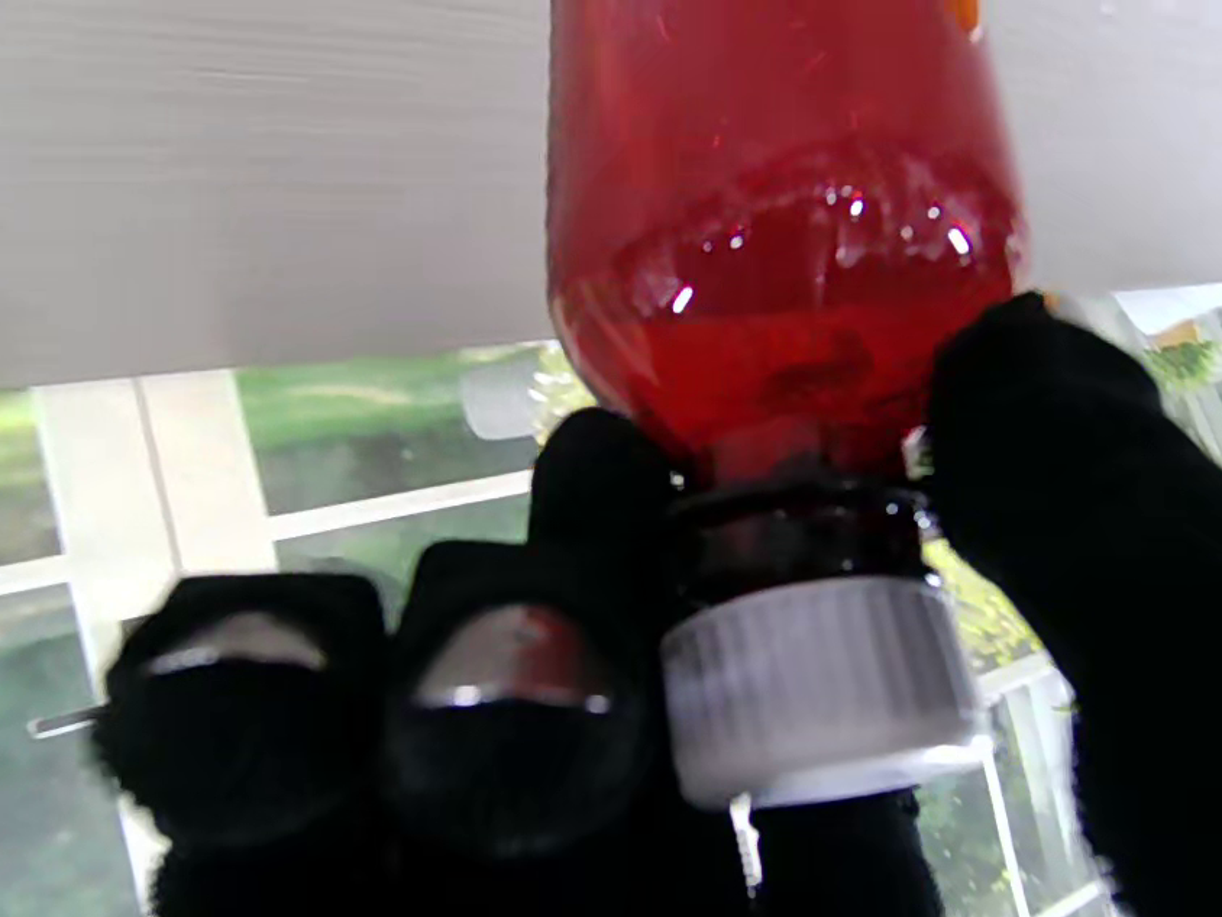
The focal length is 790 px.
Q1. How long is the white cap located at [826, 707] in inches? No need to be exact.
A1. 1 inch

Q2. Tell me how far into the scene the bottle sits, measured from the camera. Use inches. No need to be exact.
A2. 3 inches

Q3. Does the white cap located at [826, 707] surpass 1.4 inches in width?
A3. No

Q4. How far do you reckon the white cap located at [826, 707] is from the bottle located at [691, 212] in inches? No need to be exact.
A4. 2 inches

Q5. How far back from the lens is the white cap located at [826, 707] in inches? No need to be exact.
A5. 3 inches

